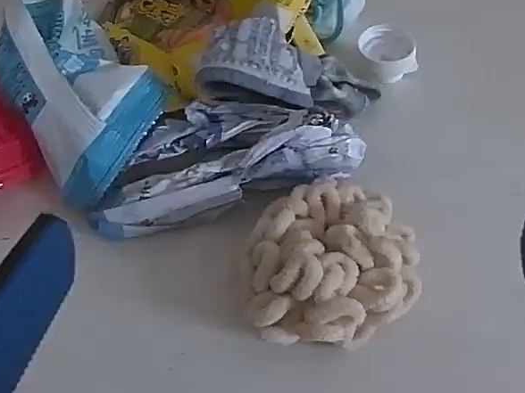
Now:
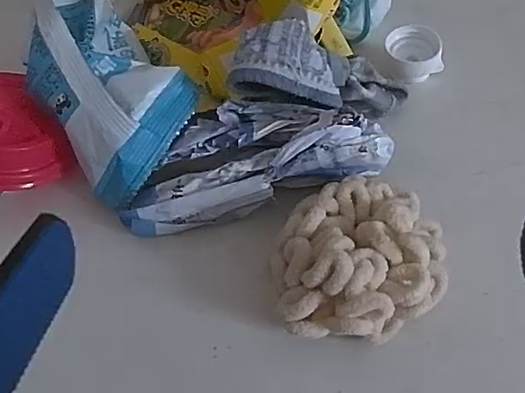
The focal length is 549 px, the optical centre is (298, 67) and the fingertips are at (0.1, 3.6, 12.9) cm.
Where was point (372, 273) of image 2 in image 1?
[342, 278]
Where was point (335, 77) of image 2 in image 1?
[306, 76]
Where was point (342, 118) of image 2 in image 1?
[312, 118]
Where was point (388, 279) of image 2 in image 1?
[359, 284]
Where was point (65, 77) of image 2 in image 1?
[32, 76]
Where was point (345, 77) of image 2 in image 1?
[317, 76]
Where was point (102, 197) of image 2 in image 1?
[69, 198]
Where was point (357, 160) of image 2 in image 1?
[328, 162]
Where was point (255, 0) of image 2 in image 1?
out of view
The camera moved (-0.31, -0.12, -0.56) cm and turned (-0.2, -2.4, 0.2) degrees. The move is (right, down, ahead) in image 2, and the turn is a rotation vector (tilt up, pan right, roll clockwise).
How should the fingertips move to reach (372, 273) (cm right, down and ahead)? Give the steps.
Same point in image 1: (342, 278)
Lens distortion: too large to triangulate
Estimated depth: about 18.2 cm
Right of the camera: about 2.6 cm
Down from the camera: about 7.2 cm
From the fingertips = (right, down, depth) - fingertips = (2.6, 7.2, 18.2) - (0.1, 3.6, 12.9) = (2.5, 3.6, 5.3) cm
If I closed now, would that point be between the fingertips? no
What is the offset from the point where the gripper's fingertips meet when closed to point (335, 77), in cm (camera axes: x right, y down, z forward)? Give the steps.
Same point in image 1: (306, 76)
Lens distortion: small
Corrected for the turn = (306, 76) rotated by (0.2, 2.4, -0.2) degrees = (329, 74)
Shift in x = 329 - 335 = -6 px, too small to triangulate
Estimated depth: about 25.5 cm
Right of the camera = (x - centre x) * depth / focal length = (335 - 298) * 25.5 / 549 = 1.7 cm
Down from the camera = (y - centre y) * depth / focal length = (77 - 67) * 25.5 / 549 = 0.5 cm
From the fingertips = (right, down, depth) - fingertips = (1.7, 0.5, 25.5) - (0.1, 3.6, 12.9) = (1.6, -3.1, 12.6) cm
If I closed now, would that point be between the fingertips? no
